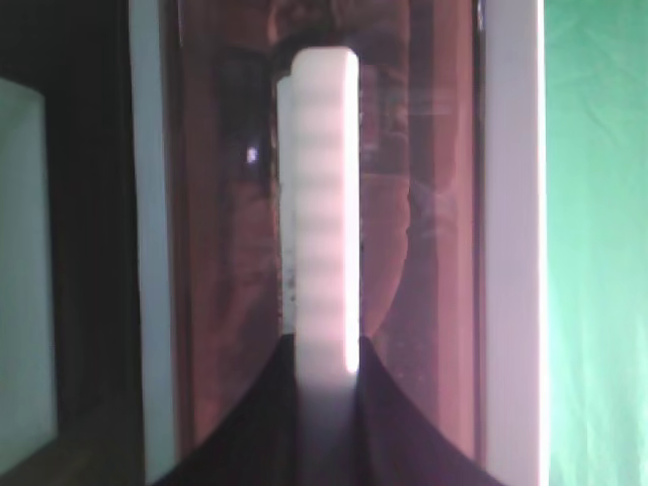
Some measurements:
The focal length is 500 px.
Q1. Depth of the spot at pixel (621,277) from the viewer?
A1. 30.2 cm

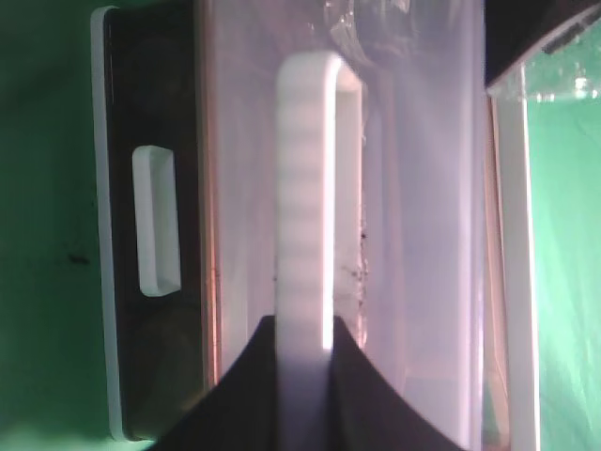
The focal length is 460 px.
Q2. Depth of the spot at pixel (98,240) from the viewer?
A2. 30.8 cm

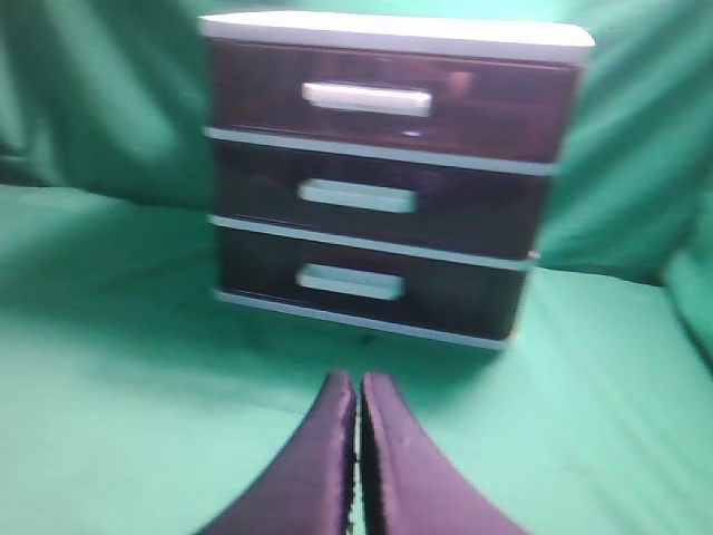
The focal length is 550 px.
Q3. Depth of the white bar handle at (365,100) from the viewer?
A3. 44.2 cm

